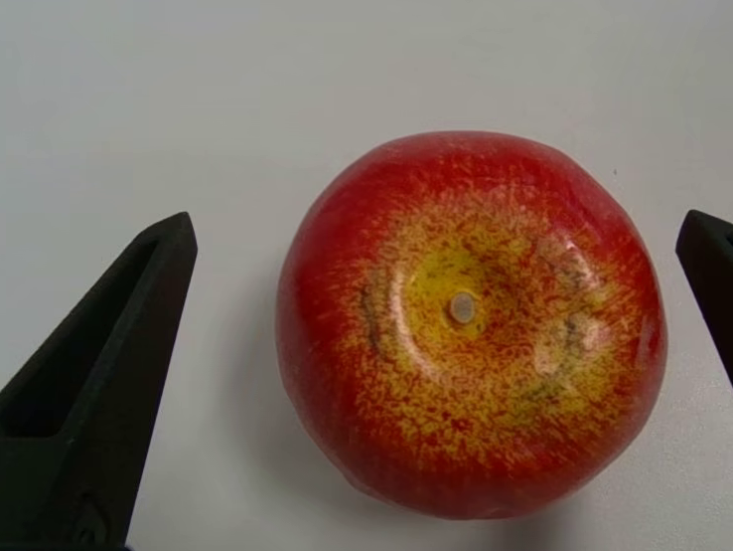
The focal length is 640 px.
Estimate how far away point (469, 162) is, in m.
0.11
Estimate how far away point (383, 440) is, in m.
0.11
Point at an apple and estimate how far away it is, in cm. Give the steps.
Location: (473, 318)
Opposite edges: (276, 325), (664, 325)
Size in the image = 664 - 276 = 388 px
Real size: about 6.5 cm
Depth = focal length * real size / size in the image = 640 * 6.5 / 388 = 10.7 cm
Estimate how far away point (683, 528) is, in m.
0.15
